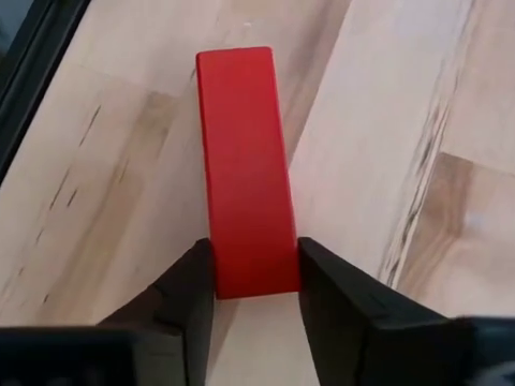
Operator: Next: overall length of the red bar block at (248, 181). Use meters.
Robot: roughly 0.07 meters
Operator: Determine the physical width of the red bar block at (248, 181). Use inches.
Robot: roughly 1 inch
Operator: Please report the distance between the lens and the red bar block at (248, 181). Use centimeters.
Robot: roughly 10 centimeters
